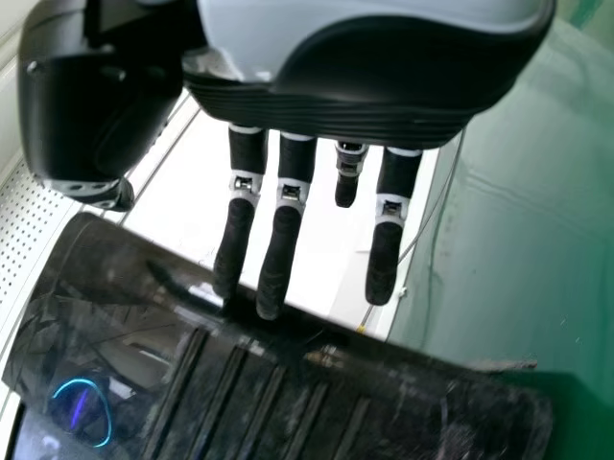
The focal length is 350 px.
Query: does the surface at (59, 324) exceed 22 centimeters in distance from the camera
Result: no
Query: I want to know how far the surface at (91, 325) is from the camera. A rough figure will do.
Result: 13 centimeters
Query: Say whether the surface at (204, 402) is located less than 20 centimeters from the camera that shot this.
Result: yes
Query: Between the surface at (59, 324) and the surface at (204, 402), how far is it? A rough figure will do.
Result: 8 centimeters
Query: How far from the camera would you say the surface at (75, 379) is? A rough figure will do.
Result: 12 centimeters
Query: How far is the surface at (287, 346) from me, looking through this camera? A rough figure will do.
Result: 13 centimeters
